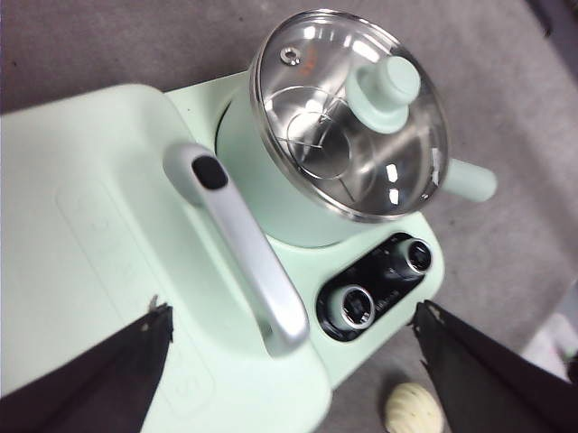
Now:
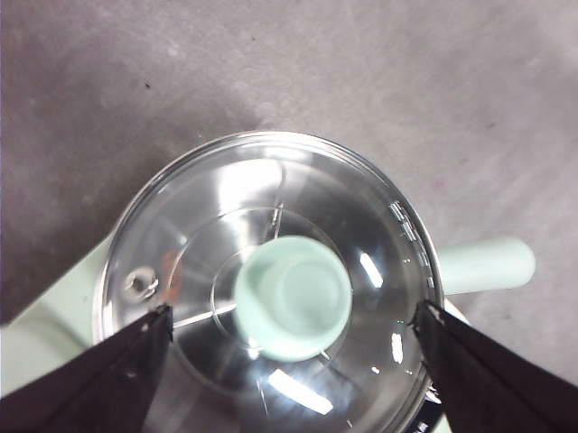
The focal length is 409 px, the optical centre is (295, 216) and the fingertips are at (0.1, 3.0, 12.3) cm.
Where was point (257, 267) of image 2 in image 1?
[364, 71]
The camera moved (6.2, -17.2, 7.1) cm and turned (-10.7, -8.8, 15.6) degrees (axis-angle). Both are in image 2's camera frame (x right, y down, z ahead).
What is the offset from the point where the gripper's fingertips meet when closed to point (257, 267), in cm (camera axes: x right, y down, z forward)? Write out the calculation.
In image 1: (364, 71)
Lens distortion: small
With the camera's turn undone = (364, 71) rotated by (10.7, 8.8, -15.6) degrees = (381, -53)
Disparity in y = -53 - 267 = -320 px
Pixels from centre = -53 - 216 = -269 px
Depth = (focal length × move down - pixels from centre × move ahead) / disparity = (409 × (-17.2) - (-269) × 7.1) / (-320) = (-7034.8 - (-1909.9)) / (-320) = -5124.9 / (-320) = 16.0 cm
Right of the camera = (x - centre x) × depth / focal length = (257 - 295) × 16.0 / 409 = -1.5 cm
Down from the camera = (y - centre y) × depth / focal length = (267 - 216) × 16.0 / 409 = 2.0 cm
Offset = (right, down, depth) - fingertips = (-1.5, 2.0, 16.0) - (0.1, 3.0, 12.3) = (-1.6, -1.0, 3.7) cm
Between the fingers? no
